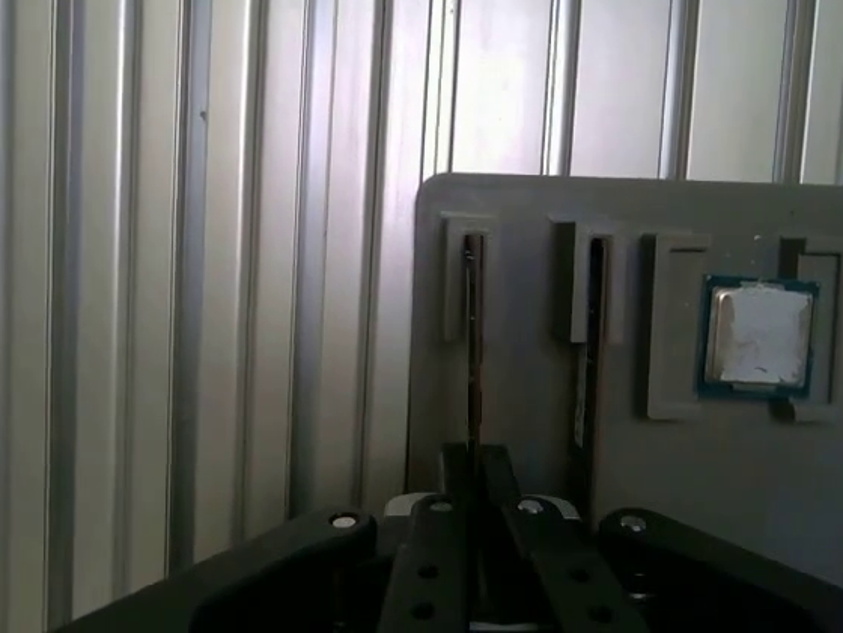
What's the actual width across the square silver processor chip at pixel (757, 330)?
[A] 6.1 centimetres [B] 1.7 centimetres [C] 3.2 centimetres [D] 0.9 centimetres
[C] 3.2 centimetres
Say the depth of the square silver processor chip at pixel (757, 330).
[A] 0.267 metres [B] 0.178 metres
[B] 0.178 metres
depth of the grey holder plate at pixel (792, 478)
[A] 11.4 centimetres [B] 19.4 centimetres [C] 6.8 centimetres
[B] 19.4 centimetres
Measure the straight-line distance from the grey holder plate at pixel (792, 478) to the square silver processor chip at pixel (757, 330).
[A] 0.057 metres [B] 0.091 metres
[A] 0.057 metres
